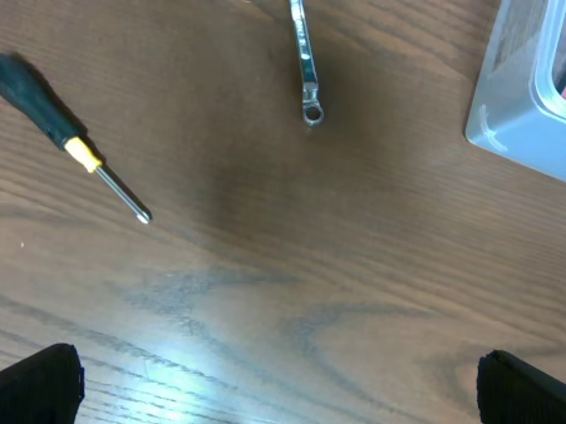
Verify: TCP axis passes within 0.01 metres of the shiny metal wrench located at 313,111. No.
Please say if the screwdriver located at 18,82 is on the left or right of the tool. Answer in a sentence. To reach the screwdriver located at 18,82, the hand has to go left.
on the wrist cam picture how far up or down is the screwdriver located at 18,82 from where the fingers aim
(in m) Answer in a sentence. In the wrist view, the vertical jog that puts the tool tip in line with the screwdriver located at 18,82 is 0.041 metres up.
